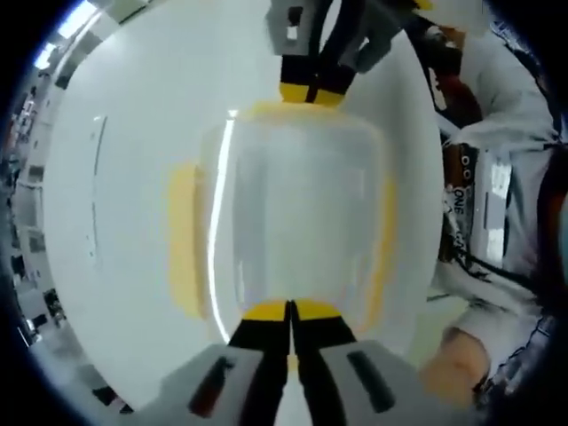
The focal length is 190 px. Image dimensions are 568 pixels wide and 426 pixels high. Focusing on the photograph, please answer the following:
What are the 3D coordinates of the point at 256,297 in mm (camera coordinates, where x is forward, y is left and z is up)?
(196, 37, -97)

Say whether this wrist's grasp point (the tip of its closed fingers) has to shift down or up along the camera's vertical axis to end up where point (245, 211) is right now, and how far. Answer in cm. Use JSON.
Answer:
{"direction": "up", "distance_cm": 5.1}

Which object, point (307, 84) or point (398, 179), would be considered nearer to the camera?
point (307, 84)

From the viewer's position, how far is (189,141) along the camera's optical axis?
0.613 feet

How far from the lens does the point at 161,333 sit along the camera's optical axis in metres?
0.20

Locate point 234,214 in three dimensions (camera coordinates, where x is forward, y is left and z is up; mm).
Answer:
(191, 56, -2)

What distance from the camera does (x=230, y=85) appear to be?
0.18m

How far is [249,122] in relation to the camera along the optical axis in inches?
7.29

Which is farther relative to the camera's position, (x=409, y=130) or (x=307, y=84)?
(x=409, y=130)

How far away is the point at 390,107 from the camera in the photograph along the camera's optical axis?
18.2 centimetres

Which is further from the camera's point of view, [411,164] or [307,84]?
[411,164]

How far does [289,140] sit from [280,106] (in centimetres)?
4.3

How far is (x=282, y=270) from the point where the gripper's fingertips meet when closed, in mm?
70

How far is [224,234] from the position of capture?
0.19 metres

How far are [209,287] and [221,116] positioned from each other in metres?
0.20

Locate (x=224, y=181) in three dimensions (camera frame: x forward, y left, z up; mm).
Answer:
(189, 68, 33)

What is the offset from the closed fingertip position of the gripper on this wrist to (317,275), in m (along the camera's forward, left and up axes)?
(0.069, -0.034, -0.018)

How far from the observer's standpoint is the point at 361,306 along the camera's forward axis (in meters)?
0.20

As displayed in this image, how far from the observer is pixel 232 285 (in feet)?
0.64

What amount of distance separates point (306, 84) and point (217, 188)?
13.6 cm

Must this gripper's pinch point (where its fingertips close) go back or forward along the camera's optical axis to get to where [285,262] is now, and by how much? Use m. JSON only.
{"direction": "forward", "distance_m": 0.069}

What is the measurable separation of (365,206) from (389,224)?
37mm

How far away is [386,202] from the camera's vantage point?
189 millimetres

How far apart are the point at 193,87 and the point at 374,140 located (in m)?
0.24

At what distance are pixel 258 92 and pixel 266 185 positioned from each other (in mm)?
111
